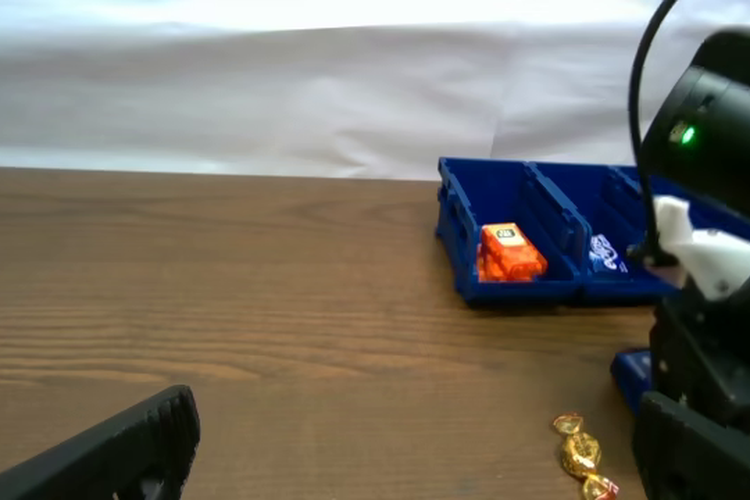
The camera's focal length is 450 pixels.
In this image, is the orange pack at (509, 250) less than 18 cm from the tips of the fingers? Yes or no?
no
